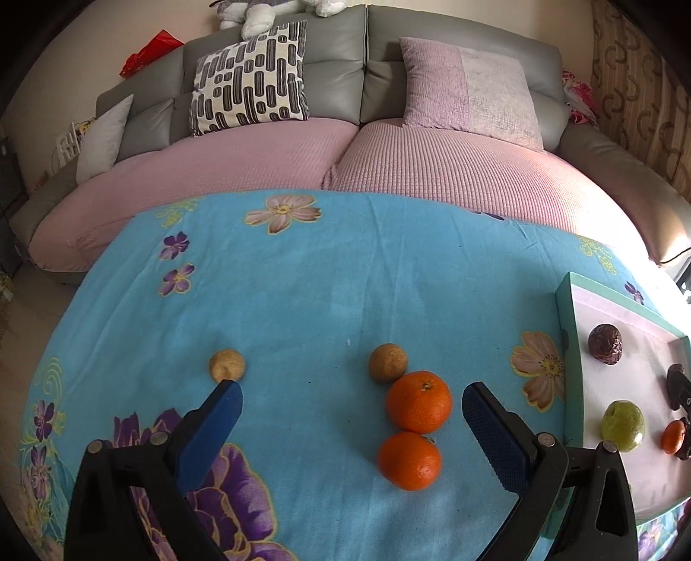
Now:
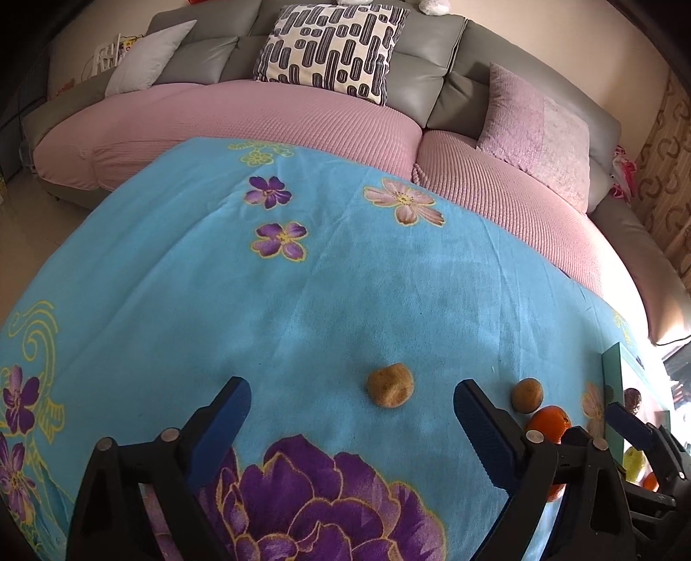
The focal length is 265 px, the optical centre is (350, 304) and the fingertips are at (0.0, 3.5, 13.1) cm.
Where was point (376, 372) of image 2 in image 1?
[211, 357]
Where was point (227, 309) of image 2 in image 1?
[143, 336]
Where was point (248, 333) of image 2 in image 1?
[152, 349]
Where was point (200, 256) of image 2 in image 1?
[131, 307]
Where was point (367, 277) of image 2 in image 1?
[228, 289]
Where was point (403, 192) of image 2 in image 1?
[284, 203]
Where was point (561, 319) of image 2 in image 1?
[474, 268]
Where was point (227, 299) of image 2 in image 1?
[143, 330]
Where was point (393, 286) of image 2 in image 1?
[247, 290]
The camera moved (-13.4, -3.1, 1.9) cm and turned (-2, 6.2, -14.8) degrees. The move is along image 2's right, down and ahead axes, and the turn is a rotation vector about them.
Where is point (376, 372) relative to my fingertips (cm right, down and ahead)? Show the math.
Match in image 1: (211, 357)
Lens distortion: too large to triangulate
Depth by eye ≈ 13.5 cm
Right of the camera = (x - centre x) * depth / focal length = (376 - 350) * 13.5 / 265 = 1.3 cm
Down from the camera = (y - centre y) * depth / focal length = (372 - 304) * 13.5 / 265 = 3.5 cm
From the fingertips = (right, down, depth) - fingertips = (1.3, 3.5, 13.5) - (0.0, 3.5, 13.1) = (1.3, 0.0, 0.4) cm
Would the fingertips close on that exact spot? yes
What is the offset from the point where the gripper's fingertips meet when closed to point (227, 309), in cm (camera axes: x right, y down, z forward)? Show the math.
Match in image 1: (143, 336)
Lens distortion: too large to triangulate
Depth by eye ≈ 14.3 cm
Right of the camera ≈ -7.1 cm
Down from the camera ≈ 0.3 cm
From the fingertips = (right, down, depth) - fingertips = (-7.1, 0.3, 14.3) - (0.0, 3.5, 13.1) = (-7.1, -3.2, 1.2) cm
Would the fingertips close on that exact spot? no
